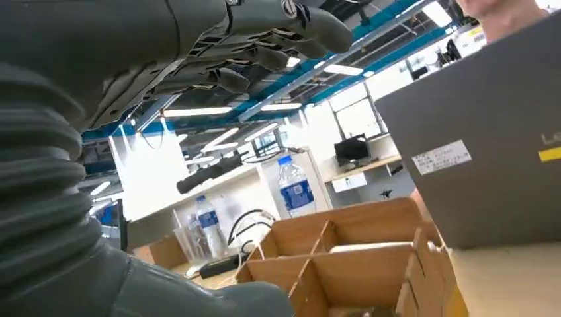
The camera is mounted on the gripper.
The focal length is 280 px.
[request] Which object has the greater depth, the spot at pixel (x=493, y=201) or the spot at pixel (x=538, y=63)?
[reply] the spot at pixel (x=493, y=201)
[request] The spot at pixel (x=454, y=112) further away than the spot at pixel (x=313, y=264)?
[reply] yep
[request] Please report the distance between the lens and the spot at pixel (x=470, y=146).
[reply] about 13.6 inches
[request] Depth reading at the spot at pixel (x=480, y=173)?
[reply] about 13.8 inches
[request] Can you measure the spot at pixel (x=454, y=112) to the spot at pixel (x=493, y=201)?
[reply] about 5.0 inches
